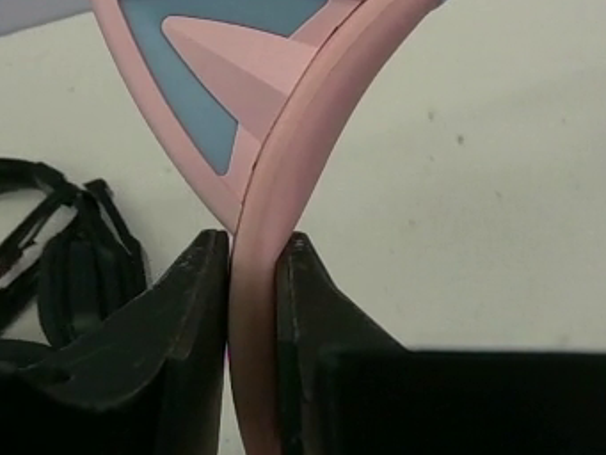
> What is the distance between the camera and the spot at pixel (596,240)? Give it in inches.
about 16.9 in
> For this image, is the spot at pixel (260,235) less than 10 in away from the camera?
yes
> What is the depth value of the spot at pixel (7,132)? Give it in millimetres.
about 498 mm
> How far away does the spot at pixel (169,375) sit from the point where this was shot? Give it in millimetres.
about 77 mm
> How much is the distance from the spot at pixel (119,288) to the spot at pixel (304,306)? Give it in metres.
about 0.300 m
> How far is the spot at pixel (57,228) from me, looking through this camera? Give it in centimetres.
about 41.9 cm
